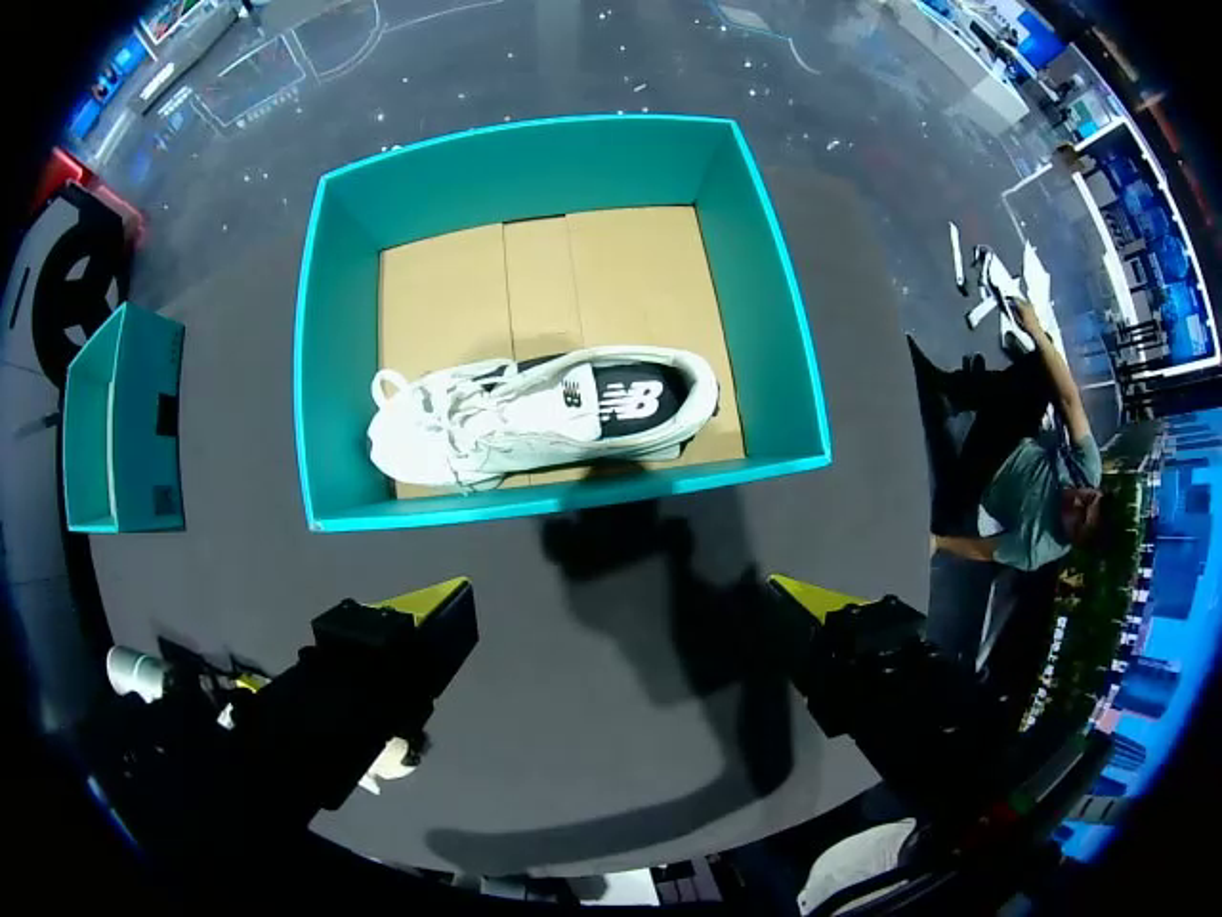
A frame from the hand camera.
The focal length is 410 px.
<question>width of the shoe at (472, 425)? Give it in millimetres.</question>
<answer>Just about 74mm.</answer>
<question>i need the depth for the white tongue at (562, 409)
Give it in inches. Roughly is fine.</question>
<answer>Its depth is about 11in.</answer>
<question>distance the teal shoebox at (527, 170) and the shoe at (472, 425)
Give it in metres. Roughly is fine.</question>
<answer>approx 0.24m</answer>
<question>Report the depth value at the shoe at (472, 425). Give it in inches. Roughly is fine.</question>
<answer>That's 11in.</answer>
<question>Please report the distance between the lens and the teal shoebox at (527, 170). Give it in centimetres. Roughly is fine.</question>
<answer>It's about 30cm away.</answer>
